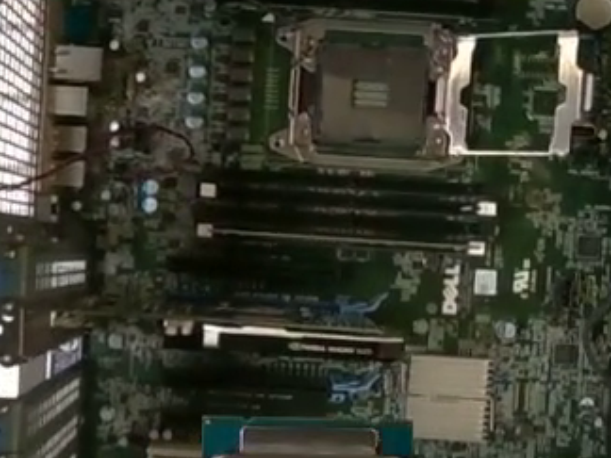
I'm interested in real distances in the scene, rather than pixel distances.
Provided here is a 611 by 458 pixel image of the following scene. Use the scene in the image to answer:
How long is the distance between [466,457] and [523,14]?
0.783ft

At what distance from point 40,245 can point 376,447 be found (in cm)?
19.7

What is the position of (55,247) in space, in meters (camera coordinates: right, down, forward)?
(-0.113, 0.009, 0.329)

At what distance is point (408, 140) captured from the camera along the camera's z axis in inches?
15.85

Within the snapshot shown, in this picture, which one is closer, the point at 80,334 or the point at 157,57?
the point at 80,334

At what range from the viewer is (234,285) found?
0.397m

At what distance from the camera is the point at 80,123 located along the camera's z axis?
37.9 cm

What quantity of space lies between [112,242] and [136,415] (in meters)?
0.095

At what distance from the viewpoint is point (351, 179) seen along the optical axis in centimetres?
40.1

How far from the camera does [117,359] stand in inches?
15.48

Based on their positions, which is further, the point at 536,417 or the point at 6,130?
the point at 536,417

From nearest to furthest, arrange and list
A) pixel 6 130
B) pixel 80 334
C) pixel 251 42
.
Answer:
pixel 6 130 → pixel 80 334 → pixel 251 42

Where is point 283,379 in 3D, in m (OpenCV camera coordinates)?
(-0.012, 0.081, 0.398)

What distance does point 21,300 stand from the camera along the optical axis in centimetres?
28.7

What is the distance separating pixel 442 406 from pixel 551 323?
7.5 centimetres

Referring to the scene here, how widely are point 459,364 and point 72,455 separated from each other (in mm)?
209

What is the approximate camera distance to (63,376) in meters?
0.349

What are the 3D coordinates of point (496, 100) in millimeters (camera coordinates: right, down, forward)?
(101, -67, 410)

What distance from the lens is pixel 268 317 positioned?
1.113 feet

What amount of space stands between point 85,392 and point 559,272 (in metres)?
0.264

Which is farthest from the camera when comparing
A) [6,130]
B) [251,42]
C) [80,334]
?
[251,42]

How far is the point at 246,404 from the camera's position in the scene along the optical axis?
39.6 cm

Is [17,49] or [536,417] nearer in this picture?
[17,49]
